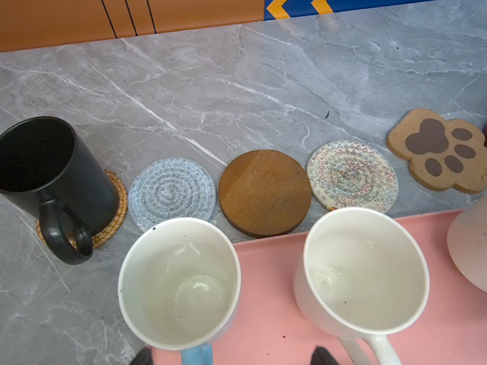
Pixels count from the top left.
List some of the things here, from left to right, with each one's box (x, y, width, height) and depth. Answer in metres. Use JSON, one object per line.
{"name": "brown woven coaster", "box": [36, 169, 92, 80], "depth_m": 0.312}
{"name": "speckled round coaster", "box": [129, 158, 87, 73], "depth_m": 0.335}
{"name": "round wooden coaster", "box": [218, 150, 94, 88], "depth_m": 0.321}
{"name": "speckled round coaster", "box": [307, 140, 92, 72], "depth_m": 0.335}

